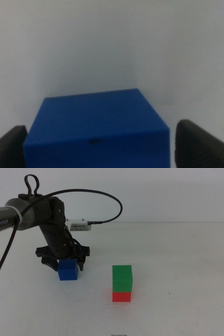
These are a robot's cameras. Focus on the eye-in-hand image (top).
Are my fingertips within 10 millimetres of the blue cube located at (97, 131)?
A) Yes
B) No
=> B) No
